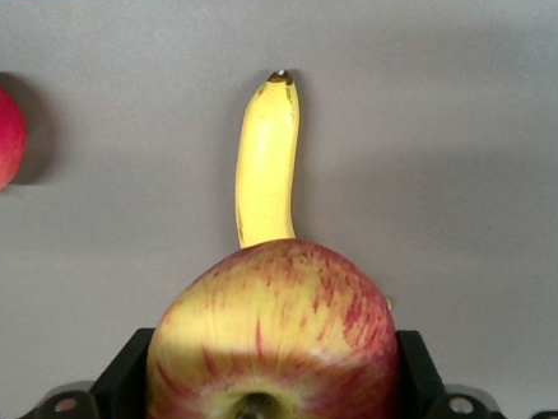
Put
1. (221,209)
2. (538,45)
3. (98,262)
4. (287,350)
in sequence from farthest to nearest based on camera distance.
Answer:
(98,262)
(221,209)
(538,45)
(287,350)

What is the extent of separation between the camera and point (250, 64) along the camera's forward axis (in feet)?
1.061

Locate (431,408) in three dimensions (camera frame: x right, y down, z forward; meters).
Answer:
(0.034, 0.045, 0.112)

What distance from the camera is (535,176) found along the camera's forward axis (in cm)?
33.3

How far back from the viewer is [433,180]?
340 millimetres

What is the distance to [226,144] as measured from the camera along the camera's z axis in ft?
1.129

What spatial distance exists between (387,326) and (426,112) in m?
0.225

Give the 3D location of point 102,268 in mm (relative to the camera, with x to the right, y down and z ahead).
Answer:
(-134, 44, 387)

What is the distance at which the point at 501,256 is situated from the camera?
14.02 inches

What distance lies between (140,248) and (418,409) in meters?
0.293

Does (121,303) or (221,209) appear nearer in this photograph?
(221,209)

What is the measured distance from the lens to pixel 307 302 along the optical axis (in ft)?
0.403

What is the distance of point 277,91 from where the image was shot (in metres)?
0.299

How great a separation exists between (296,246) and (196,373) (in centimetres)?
4.3

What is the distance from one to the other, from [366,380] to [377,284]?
257mm

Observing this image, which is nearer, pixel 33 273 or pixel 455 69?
pixel 455 69

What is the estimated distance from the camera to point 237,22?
31.5 centimetres

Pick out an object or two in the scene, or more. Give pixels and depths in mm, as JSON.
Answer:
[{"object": "apple", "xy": [275, 355], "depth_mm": 118}]
